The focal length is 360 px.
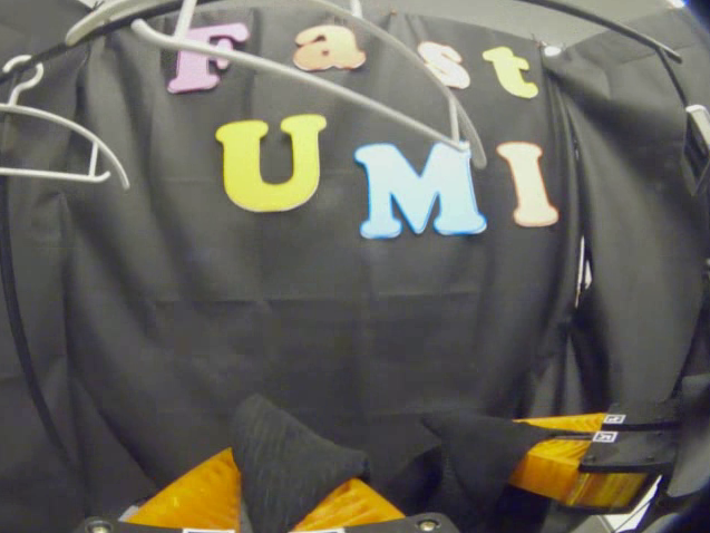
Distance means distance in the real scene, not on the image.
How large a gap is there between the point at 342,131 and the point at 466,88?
1.544 feet

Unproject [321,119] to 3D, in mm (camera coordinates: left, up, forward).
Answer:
(78, 489, 970)

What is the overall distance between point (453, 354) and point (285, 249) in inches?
23.23

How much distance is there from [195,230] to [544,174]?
3.684ft

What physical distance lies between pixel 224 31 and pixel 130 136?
22.29 inches

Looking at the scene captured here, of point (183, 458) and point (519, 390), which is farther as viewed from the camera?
point (519, 390)

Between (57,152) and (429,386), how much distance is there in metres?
1.404

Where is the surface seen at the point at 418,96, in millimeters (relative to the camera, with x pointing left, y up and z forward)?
(-233, 595, 1004)

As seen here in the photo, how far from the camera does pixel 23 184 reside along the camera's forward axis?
2.086ft

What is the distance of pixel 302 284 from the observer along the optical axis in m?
0.946

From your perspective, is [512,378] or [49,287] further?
[512,378]

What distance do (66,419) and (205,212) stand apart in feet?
2.714

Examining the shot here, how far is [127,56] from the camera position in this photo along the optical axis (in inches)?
33.75

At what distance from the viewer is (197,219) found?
0.912 meters

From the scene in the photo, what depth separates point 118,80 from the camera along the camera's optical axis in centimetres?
86.4

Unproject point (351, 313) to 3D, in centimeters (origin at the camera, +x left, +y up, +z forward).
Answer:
(0.6, -14.4, 95.8)

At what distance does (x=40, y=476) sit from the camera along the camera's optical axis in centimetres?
52.4

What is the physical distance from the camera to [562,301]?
3.375ft

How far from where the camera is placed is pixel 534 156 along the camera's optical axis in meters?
1.006

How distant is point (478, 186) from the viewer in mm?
1005
